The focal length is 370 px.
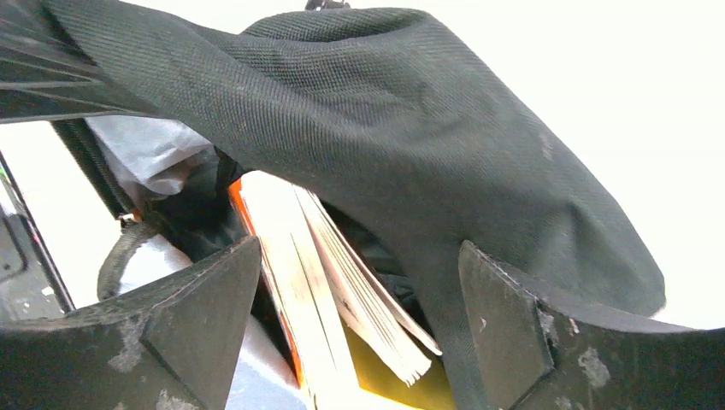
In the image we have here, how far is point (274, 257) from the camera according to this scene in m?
0.171

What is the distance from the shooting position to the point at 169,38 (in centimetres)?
10.7

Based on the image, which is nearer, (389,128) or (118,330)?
(118,330)

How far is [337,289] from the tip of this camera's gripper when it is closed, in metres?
0.045

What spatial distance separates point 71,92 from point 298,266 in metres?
0.110

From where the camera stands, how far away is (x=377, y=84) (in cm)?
11.6

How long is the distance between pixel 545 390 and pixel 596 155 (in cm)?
61.3

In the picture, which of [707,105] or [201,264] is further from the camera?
[707,105]

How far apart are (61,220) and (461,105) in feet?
1.697

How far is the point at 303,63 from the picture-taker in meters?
0.113

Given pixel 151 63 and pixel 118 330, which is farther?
pixel 151 63

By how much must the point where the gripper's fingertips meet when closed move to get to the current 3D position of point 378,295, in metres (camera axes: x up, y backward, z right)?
(-0.028, -0.037, 0.010)

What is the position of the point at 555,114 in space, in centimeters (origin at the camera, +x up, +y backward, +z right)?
(15.2, -60.8, 31.5)

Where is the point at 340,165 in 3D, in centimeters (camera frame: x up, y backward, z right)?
(1.3, -11.8, -0.8)

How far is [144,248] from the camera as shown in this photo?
0.736 ft

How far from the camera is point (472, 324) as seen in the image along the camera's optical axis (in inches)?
5.16

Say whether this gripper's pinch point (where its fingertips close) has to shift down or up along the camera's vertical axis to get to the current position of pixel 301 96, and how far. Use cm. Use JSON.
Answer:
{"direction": "up", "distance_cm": 5.1}

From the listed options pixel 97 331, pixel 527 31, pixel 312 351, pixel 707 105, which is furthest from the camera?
pixel 527 31

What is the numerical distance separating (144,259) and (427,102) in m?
0.200

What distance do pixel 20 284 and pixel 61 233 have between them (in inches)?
2.62

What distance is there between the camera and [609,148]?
0.558m

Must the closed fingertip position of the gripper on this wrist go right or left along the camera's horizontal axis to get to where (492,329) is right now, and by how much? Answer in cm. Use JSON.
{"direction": "right", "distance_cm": 4.1}

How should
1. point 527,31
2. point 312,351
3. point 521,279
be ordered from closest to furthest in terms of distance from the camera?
point 521,279
point 312,351
point 527,31

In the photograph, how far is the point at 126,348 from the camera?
2.66 inches

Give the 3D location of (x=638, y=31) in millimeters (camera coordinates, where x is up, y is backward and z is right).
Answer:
(217, -452, 338)

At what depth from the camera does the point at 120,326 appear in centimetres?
6.6
